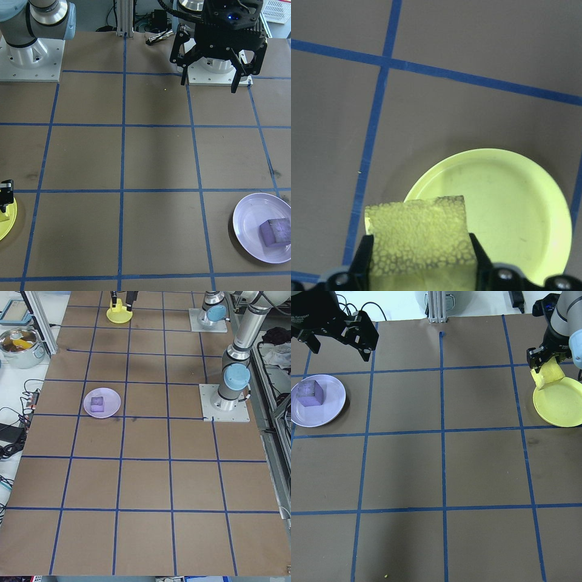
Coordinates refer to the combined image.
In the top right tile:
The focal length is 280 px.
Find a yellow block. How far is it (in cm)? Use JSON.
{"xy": [418, 239], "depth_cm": 14.3}
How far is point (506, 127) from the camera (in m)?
0.305
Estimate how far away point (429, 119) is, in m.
0.300
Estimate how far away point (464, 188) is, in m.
0.302
